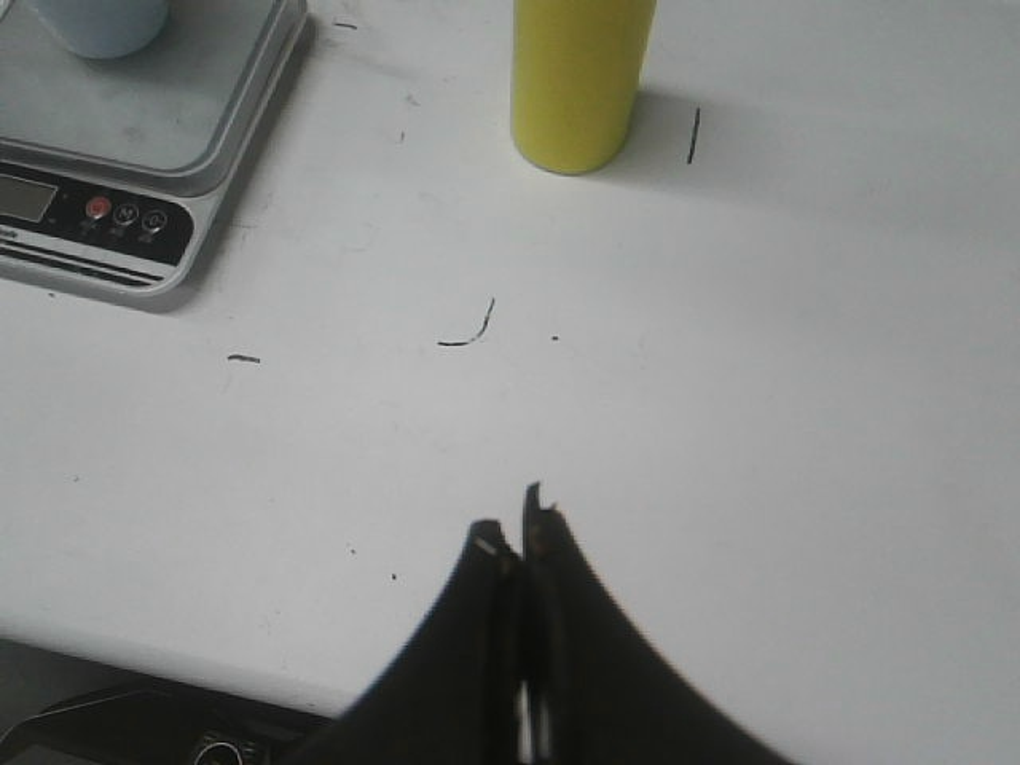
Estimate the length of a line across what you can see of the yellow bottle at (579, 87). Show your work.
True span ≈ 5.9 cm
Opposite edges: (512, 87), (638, 87)
Span in the image = 638 − 512 = 126 px
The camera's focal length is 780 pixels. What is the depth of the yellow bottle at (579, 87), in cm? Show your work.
Distance = focal length × true span / span in the image = 780 × 5.9 / 126 = 36.5 cm
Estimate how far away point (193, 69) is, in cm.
39.4
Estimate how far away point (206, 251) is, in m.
0.394
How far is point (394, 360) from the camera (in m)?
0.372
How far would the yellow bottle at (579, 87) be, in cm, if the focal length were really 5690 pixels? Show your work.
Distance = focal length × true span / span in the image = 5690 × 5.9 / 126 = 266.4 cm
